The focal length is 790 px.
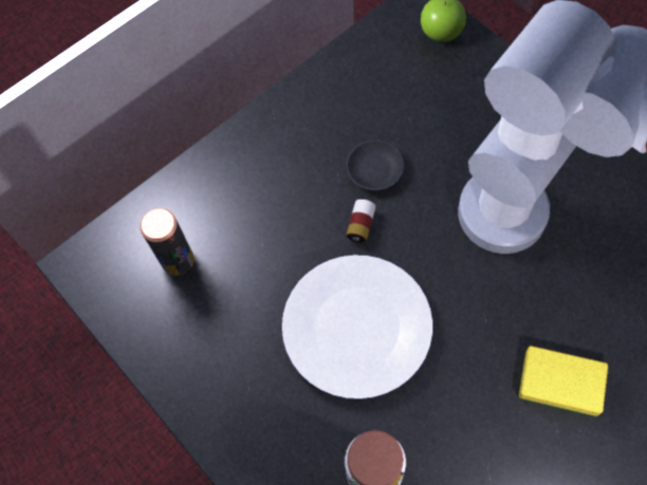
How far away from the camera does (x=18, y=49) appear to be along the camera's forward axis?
2.472m

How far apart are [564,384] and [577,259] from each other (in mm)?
212

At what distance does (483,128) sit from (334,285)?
37.7cm

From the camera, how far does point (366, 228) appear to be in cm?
123.3

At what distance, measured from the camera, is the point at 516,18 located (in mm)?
2432

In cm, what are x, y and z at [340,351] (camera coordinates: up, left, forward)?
(-16.1, -2.6, 117.8)

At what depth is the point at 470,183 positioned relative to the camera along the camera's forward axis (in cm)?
124.9

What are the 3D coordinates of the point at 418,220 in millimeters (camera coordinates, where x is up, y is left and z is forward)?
(35, -151, 1265)

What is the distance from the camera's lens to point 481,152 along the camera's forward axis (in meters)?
1.047

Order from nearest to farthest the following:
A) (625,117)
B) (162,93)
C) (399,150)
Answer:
1. (625,117)
2. (399,150)
3. (162,93)

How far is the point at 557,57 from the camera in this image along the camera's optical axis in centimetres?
86.4

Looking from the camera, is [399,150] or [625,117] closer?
[625,117]

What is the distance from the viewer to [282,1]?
5.199ft

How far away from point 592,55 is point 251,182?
60.8 cm

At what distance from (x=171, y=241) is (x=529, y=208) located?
525mm

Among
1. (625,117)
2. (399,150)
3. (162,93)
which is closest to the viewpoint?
(625,117)

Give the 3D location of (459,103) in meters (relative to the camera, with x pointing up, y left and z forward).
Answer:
(0.238, -0.232, 1.353)

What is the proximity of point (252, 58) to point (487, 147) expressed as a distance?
0.750 meters

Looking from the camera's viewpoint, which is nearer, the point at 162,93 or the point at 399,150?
the point at 399,150

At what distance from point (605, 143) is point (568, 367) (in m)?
0.350

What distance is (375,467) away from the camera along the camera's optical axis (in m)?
1.000

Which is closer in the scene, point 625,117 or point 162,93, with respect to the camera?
point 625,117

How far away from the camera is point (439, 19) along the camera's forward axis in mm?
1349
